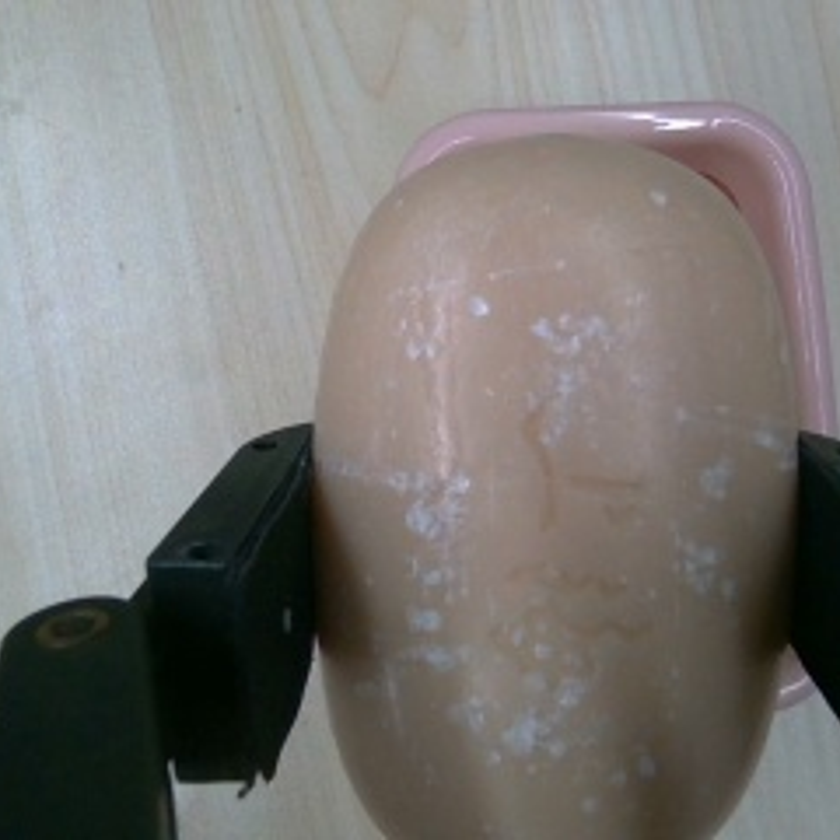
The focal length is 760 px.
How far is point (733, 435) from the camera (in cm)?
7.6
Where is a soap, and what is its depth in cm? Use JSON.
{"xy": [554, 474], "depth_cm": 7.0}
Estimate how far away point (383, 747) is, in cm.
7.8
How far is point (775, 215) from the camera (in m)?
0.154
